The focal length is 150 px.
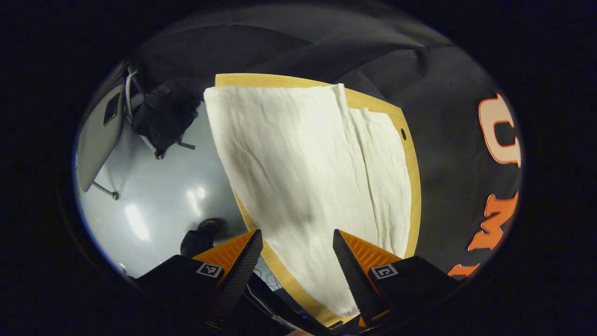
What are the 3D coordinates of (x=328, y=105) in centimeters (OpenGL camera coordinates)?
(5.3, 13.1, -23.7)

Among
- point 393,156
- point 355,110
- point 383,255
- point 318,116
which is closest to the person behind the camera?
point 383,255

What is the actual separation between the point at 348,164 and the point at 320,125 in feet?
0.292

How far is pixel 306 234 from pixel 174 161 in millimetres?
866

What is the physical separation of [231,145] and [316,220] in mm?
157

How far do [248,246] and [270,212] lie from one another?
64 mm

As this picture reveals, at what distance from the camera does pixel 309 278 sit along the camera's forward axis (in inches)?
7.26

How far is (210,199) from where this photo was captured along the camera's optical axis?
749mm

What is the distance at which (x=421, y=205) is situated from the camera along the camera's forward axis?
616 mm

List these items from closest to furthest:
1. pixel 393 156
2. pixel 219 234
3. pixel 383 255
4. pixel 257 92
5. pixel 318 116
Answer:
1. pixel 383 255
2. pixel 257 92
3. pixel 318 116
4. pixel 393 156
5. pixel 219 234

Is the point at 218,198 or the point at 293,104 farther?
the point at 218,198

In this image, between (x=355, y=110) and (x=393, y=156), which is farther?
(x=393, y=156)

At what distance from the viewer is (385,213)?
0.308m

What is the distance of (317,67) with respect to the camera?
52.9 centimetres

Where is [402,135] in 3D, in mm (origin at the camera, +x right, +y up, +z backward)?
(439, 172, -501)

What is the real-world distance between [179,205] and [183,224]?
0.138 metres

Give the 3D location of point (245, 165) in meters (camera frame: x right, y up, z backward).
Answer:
(-0.059, 0.007, -0.160)

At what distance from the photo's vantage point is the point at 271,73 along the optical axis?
1.835 feet

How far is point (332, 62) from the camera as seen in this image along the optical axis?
48.4cm

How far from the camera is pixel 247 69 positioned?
1.660 feet

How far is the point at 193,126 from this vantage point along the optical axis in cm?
69.8

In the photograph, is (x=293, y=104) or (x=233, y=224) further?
(x=233, y=224)

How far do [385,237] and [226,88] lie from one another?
0.487 metres
